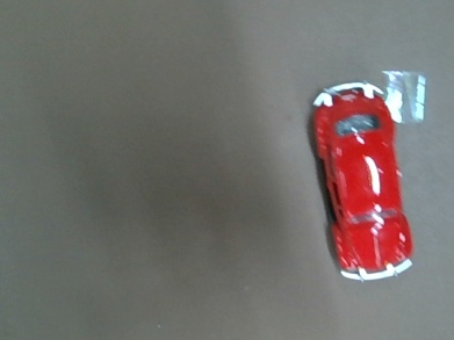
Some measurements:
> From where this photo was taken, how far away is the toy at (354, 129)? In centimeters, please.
25.8
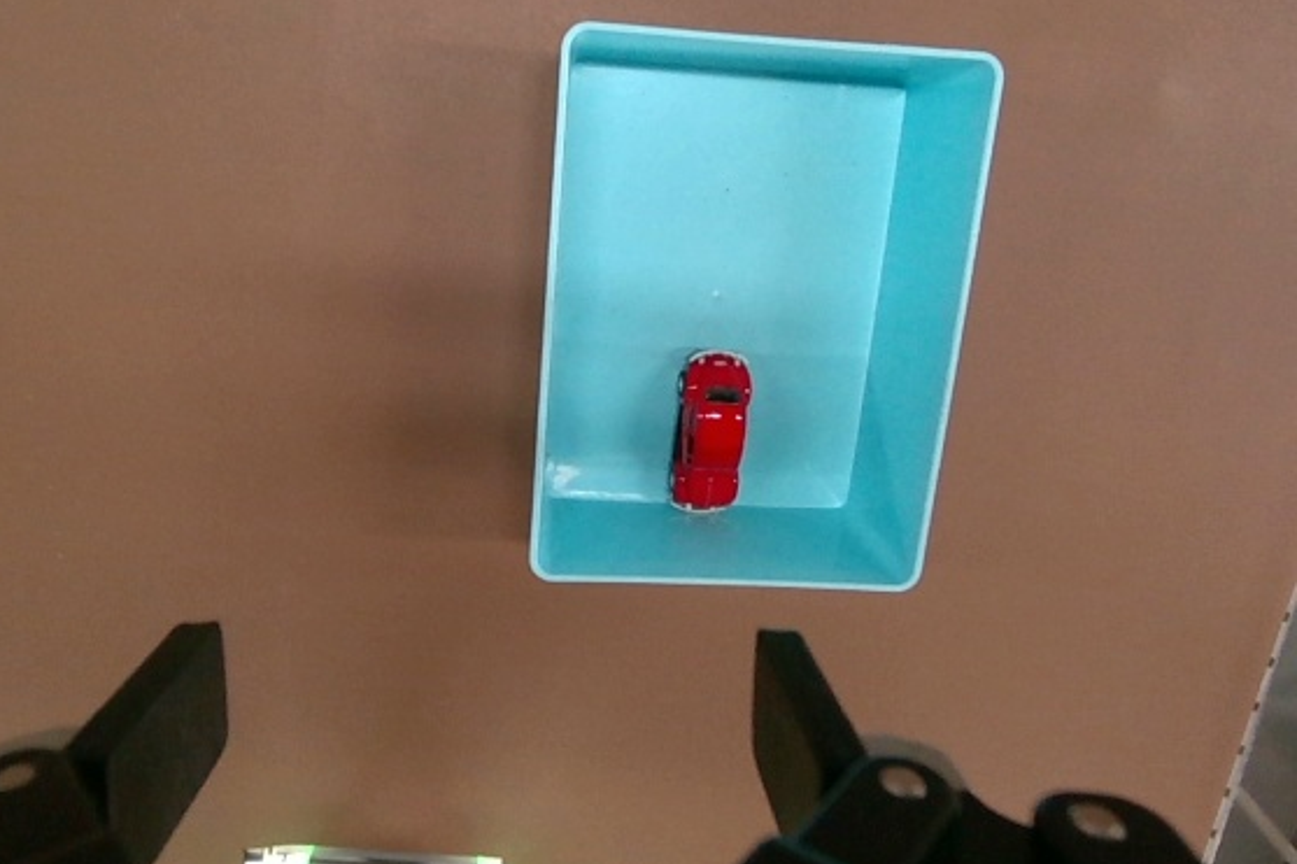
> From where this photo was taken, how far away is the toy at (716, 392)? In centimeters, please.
58.2
